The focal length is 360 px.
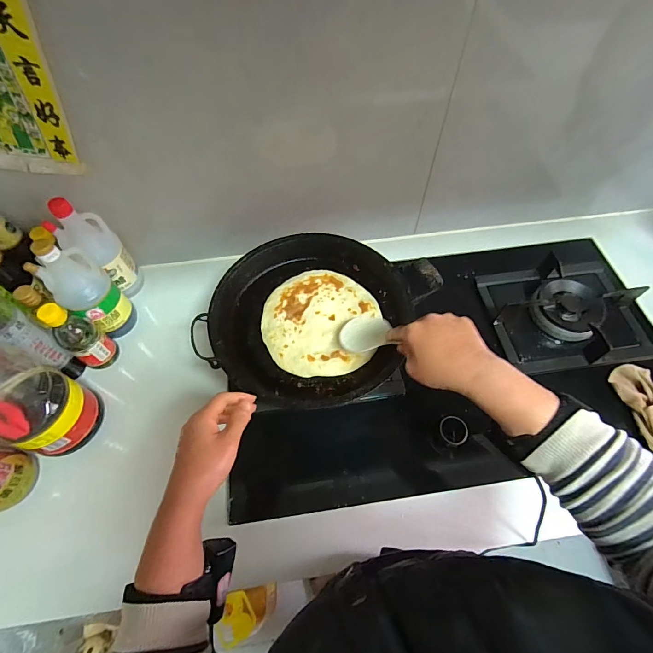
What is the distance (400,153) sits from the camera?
0.65 metres

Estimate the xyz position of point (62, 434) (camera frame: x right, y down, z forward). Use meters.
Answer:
(-0.388, 0.158, 0.525)

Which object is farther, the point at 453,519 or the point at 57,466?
the point at 57,466

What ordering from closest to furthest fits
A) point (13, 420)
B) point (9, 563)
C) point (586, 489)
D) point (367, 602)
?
1. point (367, 602)
2. point (586, 489)
3. point (13, 420)
4. point (9, 563)

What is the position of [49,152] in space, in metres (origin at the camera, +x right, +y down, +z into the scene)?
(-0.417, -0.262, 0.537)

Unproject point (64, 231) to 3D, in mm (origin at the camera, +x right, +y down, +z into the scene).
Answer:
(-438, -158, 597)

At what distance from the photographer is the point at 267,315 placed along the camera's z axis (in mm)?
591

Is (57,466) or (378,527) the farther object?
(57,466)

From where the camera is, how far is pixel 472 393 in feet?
1.13

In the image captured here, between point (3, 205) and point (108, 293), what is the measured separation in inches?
9.13

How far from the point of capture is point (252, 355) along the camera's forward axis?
1.849 ft

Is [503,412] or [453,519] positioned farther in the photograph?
[453,519]

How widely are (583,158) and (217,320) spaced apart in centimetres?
82.9

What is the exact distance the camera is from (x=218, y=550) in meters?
0.37

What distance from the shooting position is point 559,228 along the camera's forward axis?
817 millimetres

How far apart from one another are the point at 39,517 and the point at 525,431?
2.467ft

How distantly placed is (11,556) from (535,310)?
983 millimetres

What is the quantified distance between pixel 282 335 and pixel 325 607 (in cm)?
36.2

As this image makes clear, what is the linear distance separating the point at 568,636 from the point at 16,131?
0.79m

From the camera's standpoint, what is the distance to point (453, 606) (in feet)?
0.79

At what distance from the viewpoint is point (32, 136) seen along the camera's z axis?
51.5 centimetres

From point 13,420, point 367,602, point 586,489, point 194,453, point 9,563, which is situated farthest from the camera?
point 9,563

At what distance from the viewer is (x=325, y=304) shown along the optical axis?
597 millimetres
